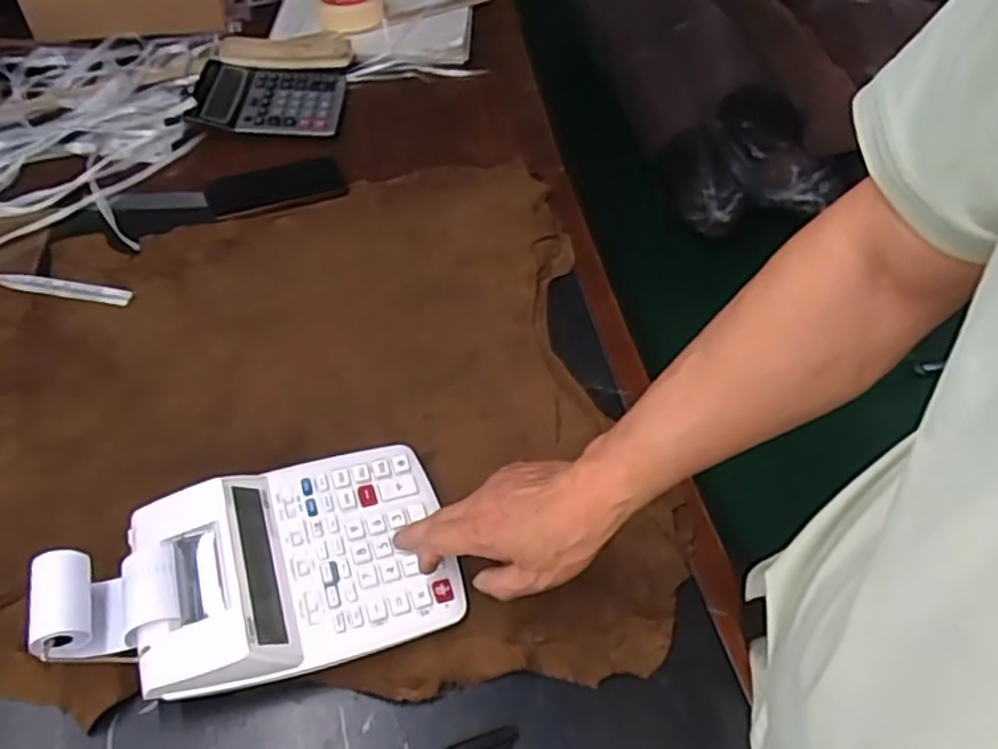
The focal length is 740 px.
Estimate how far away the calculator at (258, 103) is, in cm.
96.1
